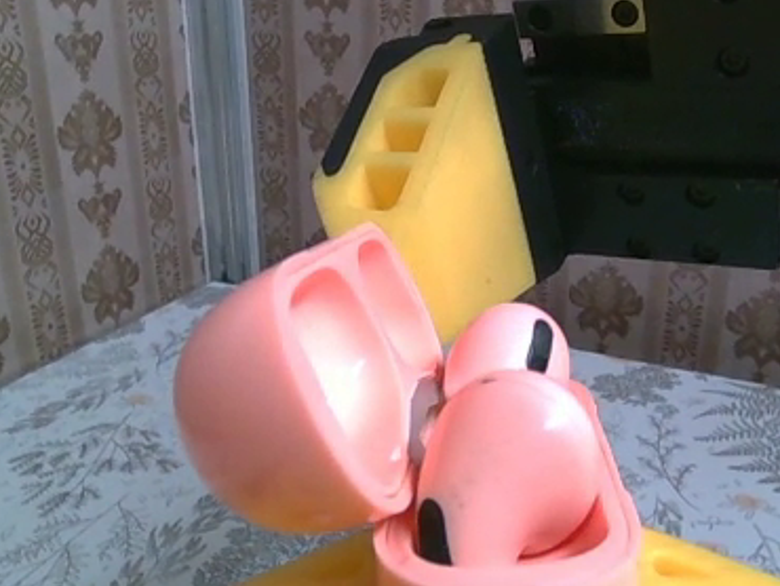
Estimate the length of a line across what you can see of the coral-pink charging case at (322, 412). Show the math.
True span ≈ 2.0 cm
Opposite edges: (258, 277), (374, 521)
Span in the image = √((374 − 258)² + (521 − 277)²) = 270 px
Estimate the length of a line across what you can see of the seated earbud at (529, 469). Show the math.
True span ≈ 1.4 cm
Opposite edges: (422, 469), (599, 469)
Span in the image = 599 − 422 = 177 px
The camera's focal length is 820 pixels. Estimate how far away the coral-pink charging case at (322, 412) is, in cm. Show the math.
Distance from the camera = focal length × true span ÷ span in the image = 820 × 2.0 ÷ 270 = 6.1 cm
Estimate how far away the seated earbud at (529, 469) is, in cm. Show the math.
Distance from the camera = focal length × true span ÷ span in the image = 820 × 1.4 ÷ 177 = 6.5 cm
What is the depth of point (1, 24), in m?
0.601
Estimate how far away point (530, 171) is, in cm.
17.9
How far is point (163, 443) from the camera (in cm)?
54.0
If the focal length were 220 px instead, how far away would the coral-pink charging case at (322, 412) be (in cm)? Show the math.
Distance from the camera = focal length × true span ÷ span in the image = 220 × 2.0 ÷ 270 = 1.6 cm
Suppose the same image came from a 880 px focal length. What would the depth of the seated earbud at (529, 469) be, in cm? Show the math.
Distance from the camera = focal length × true span ÷ span in the image = 880 × 1.4 ÷ 177 = 7.0 cm
